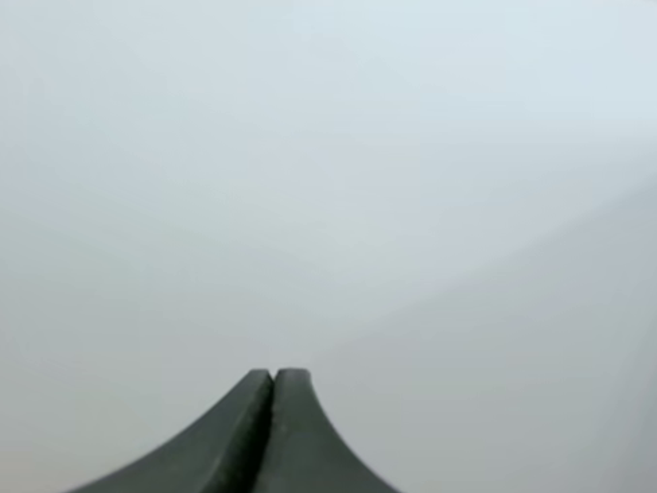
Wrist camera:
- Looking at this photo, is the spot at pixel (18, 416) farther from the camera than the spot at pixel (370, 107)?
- no
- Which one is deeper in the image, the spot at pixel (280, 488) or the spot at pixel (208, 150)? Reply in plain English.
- The spot at pixel (208, 150) is deeper.
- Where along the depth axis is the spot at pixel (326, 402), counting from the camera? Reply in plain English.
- Maybe 48.0 cm.
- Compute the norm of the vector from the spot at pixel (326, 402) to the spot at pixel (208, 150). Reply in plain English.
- ~27.2 cm
